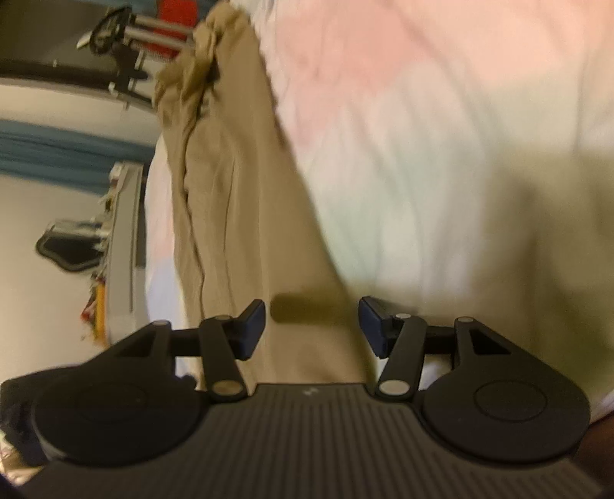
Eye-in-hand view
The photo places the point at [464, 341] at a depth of seven centimetres.
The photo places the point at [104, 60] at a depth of one hundred eighteen centimetres.
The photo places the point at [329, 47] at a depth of twenty centimetres.
